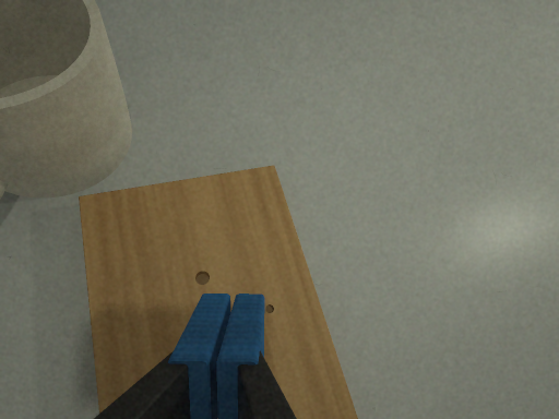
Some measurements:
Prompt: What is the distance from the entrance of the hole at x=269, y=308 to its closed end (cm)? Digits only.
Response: 0.5

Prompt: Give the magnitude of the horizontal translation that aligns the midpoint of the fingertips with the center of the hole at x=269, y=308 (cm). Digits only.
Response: 2.5

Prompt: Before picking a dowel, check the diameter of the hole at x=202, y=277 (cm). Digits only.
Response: 0.7

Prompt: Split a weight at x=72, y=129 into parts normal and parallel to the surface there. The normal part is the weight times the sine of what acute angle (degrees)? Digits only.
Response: 1

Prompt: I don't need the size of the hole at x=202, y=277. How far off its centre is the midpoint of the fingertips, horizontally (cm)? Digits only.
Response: 3.0

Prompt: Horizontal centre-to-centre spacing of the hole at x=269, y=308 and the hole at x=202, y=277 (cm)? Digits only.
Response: 3.9

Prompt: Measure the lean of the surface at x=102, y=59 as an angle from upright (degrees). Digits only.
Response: 0

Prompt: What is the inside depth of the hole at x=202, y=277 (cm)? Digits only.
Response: 0.7

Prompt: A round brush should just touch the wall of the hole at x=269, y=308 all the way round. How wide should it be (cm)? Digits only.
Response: 0.4

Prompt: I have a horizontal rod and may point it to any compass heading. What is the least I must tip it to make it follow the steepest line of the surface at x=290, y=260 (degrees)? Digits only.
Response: 0

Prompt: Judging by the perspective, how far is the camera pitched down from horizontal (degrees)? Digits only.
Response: 64

